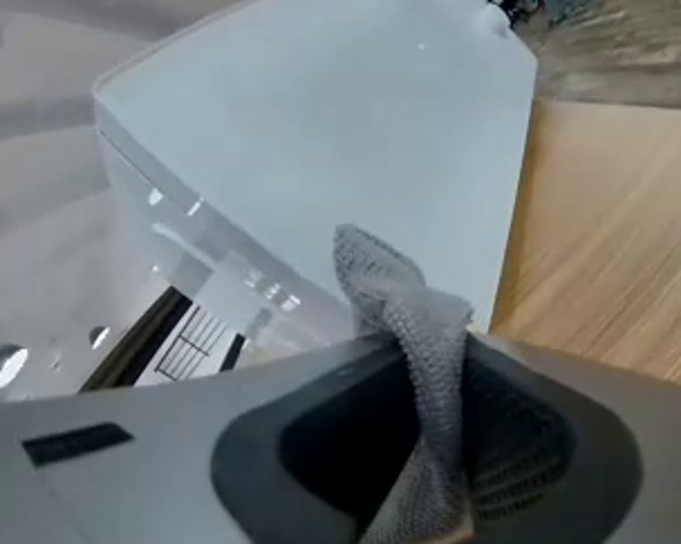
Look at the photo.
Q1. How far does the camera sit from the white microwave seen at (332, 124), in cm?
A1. 18.7 centimetres

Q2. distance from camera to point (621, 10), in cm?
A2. 138.6 centimetres

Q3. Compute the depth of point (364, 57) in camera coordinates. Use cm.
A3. 21.0 centimetres

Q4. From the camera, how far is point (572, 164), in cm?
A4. 22.5 centimetres

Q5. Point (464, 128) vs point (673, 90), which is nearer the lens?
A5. Point (464, 128)

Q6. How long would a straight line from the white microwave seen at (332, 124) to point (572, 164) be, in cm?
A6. 20.0 centimetres

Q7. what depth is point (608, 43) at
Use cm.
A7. 141.2 centimetres

